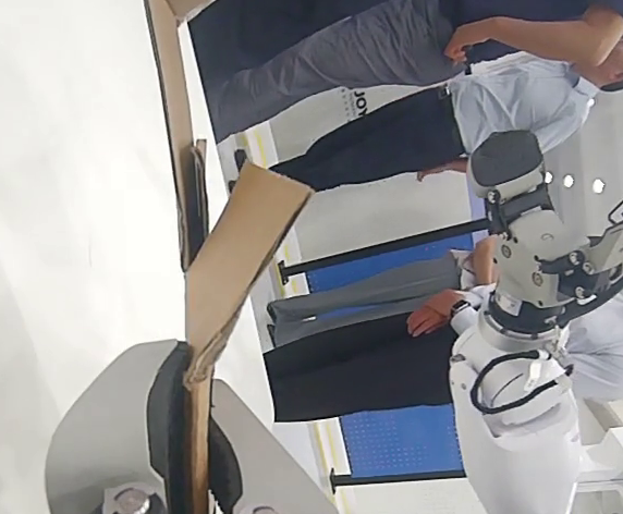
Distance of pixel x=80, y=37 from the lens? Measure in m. Looks like 0.408m.
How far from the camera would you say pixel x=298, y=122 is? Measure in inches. 126.3in, roughly.
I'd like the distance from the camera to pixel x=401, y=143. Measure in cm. Roughly 224.4cm from the viewpoint.
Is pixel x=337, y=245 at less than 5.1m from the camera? Yes
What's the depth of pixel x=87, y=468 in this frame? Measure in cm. Approximately 8.8cm.
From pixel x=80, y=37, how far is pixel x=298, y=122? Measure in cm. The distance is about 285.9cm.
